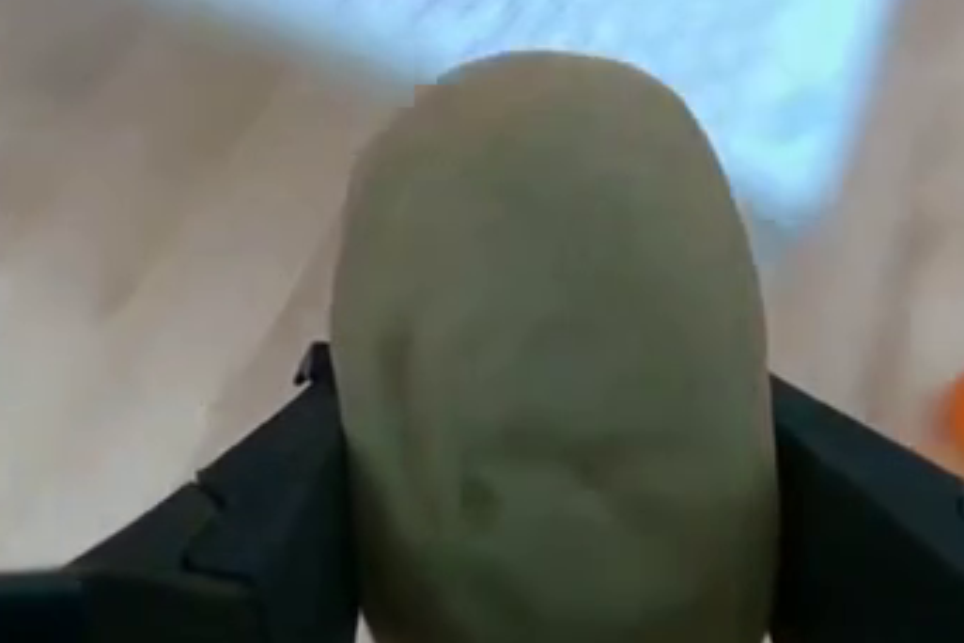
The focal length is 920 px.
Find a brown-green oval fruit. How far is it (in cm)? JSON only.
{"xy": [556, 404], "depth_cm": 8.2}
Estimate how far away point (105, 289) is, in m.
0.304
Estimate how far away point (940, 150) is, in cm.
35.0
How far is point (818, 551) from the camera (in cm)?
8.0
